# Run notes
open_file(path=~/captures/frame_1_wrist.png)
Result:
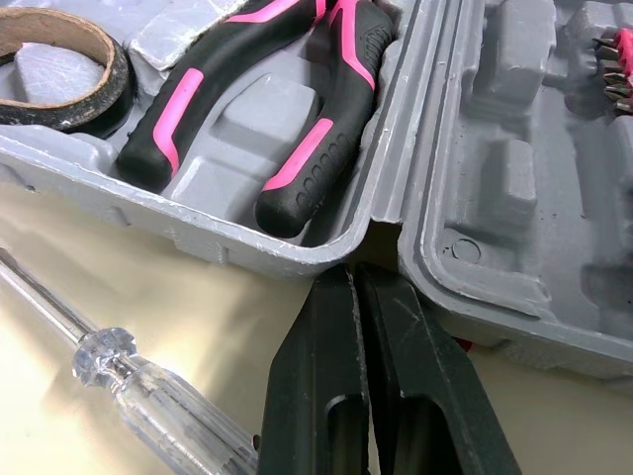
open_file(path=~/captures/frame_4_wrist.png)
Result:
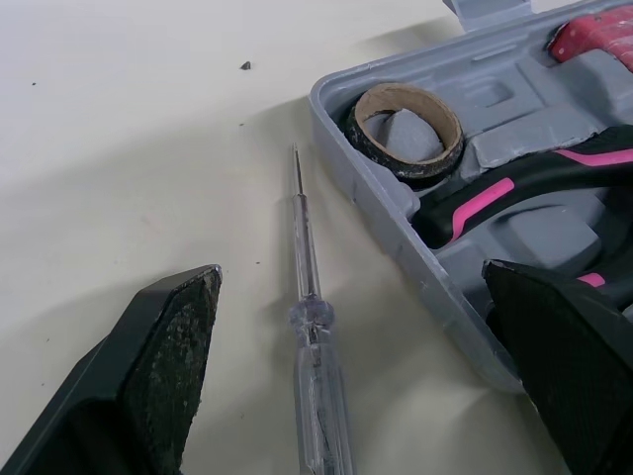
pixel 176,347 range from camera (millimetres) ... 72
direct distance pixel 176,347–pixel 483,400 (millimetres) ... 78
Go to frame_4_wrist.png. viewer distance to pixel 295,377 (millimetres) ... 102
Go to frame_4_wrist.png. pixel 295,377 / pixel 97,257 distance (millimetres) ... 69
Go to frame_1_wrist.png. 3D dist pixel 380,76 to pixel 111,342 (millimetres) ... 103
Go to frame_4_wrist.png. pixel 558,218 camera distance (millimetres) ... 124
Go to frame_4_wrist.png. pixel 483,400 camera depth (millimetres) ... 101
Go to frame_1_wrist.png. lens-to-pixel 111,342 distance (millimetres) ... 91
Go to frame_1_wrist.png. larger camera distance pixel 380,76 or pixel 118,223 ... pixel 380,76
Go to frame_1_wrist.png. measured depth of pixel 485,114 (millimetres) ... 133
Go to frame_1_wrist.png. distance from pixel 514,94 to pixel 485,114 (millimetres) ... 11
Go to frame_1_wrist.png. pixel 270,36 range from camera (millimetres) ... 124
